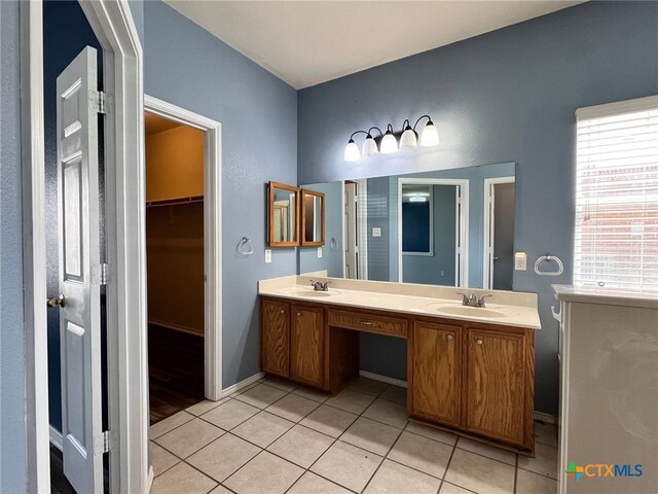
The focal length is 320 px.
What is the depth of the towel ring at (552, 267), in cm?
212.1
